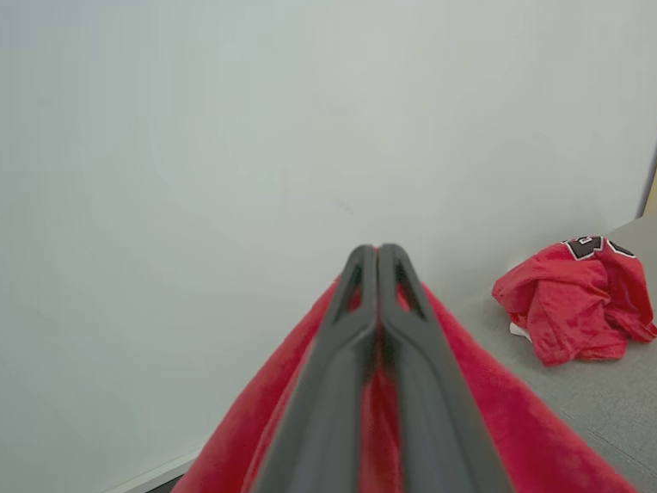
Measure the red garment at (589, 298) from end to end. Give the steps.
Physical size ≈ 15.4 cm
Edges: (528, 333), (642, 269)
Size in the image = √((642 − 528)² + (333 − 269)²) = 131 px
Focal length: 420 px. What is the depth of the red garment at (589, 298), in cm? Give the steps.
Distance from the camera = focal length × physical size ÷ size in the image = 420 × 15.4 ÷ 131 = 49.4 cm
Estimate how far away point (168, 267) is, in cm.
54.9
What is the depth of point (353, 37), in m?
0.611
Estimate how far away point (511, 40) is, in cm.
81.7
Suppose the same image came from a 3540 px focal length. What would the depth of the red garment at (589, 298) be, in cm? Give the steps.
Distance from the camera = focal length × physical size ÷ size in the image = 3540 × 15.4 ÷ 131 = 416.2 cm
